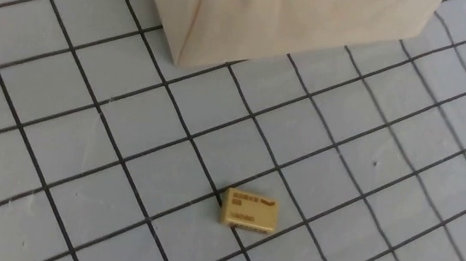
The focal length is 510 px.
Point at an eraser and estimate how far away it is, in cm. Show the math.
Position in the image: (250, 210)
Edges: (222, 205), (277, 215)
Size in pixels = sqrt((277 - 222)**2 + (215 - 205)**2) = 56 px
Actual size ~ 3.7 cm
Distance = focal length * actual size / size in pixels = 510 * 3.7 / 56 = 33.7 cm
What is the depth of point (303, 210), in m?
0.34
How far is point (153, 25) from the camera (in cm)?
36.0
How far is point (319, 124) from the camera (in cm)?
36.6
